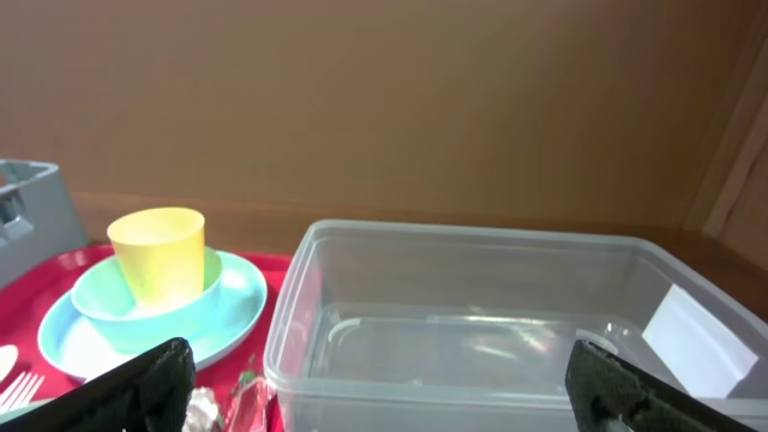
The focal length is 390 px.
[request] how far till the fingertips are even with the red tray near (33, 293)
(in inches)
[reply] 9.4
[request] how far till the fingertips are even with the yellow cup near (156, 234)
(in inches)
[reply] 8.9
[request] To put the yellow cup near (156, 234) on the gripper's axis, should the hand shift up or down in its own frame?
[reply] down
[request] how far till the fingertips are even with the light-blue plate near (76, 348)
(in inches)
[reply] 6.6
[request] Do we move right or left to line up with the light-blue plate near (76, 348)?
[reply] left
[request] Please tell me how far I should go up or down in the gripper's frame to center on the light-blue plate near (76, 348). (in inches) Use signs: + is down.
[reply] 6.2
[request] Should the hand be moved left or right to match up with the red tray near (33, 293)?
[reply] left
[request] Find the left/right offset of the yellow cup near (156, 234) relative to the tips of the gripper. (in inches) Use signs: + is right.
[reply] -7.7
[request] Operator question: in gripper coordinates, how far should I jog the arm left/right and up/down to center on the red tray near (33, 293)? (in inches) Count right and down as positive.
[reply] (-13.6, 6.2)
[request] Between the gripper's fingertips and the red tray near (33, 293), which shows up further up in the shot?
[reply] the red tray near (33, 293)
